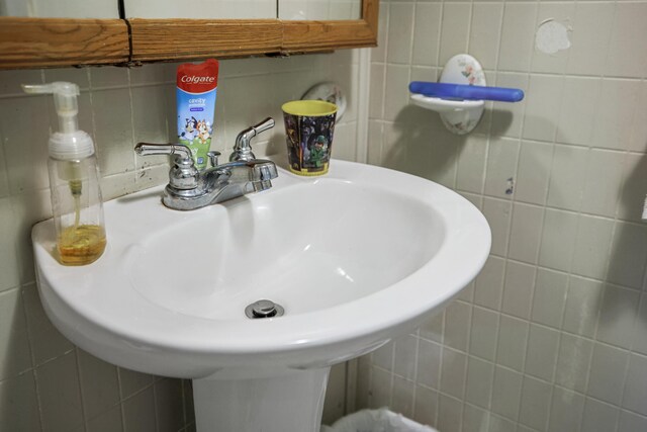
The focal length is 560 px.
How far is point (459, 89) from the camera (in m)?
1.08
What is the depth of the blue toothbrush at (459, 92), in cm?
104.5
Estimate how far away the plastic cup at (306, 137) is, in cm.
92.4
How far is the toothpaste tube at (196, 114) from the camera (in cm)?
79.7
